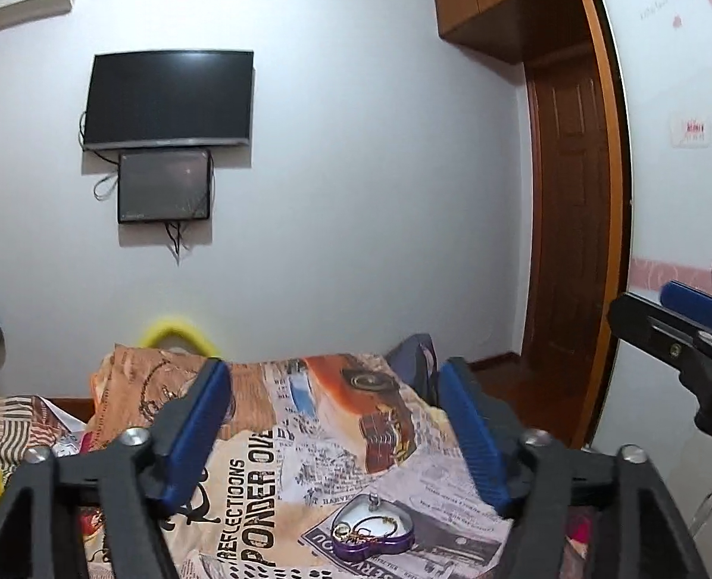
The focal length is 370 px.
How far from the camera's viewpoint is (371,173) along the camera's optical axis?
5.554 ft

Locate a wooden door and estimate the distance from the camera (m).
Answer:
(571, 243), 1.849 m

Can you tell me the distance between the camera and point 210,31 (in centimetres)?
124.3

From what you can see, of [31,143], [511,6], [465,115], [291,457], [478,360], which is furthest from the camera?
[478,360]

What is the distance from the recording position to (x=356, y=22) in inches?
59.40

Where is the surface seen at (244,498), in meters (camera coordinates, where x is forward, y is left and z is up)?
(0.440, 0.153, -0.298)

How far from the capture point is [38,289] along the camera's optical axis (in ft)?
3.721

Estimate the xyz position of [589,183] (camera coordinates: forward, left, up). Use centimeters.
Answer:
(166.5, -130.4, 56.3)

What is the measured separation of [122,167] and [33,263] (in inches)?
23.66

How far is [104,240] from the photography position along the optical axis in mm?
1247

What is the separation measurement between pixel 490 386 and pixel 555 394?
16.13 inches

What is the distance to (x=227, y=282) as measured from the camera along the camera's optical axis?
150.9 centimetres

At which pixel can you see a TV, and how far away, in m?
[169,99], 1.190 m

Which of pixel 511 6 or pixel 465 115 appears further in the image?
pixel 465 115

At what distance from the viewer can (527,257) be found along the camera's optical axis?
2.183 m

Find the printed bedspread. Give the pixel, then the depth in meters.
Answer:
(276, 458), 0.530 meters

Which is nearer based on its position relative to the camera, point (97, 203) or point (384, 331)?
point (97, 203)

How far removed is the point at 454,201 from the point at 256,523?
185.5cm

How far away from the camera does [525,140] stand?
204.2 cm

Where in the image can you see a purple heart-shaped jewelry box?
[372,532]

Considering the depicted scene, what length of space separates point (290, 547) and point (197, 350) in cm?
125.2
